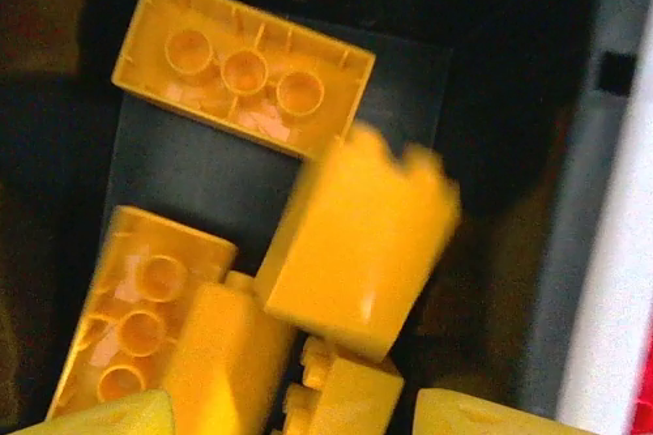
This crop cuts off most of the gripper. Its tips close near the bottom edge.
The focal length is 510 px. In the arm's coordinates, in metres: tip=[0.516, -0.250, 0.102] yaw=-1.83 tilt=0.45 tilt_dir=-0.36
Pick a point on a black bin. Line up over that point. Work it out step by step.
Black bin: at (193, 175)
Spot straight below the gripper: (285, 352)
Gap right in the picture ≈ -0.028 m
Gap up in the picture ≈ 0.050 m
Picture right, in the arm's axes = (cos(yaw), sin(yaw)) = (cos(-1.83), sin(-1.83)) = (-0.256, -0.967)
Picture up, in the arm's axes = (-sin(yaw), cos(yaw)) = (0.967, -0.256)
Move = gap right · picture right + gap up · picture up = -0.028 · (-0.256, -0.967) + 0.050 · (0.967, -0.256) = (0.056, 0.014) m
New position = tip + move = (0.516, -0.250) + (0.056, 0.014) = (0.572, -0.236) m
Length of the move = √(0.056² + 0.014²) = 0.058 m
Lined up before the move (within 0.02 m)? 0.058 ≥ 0.02, so no
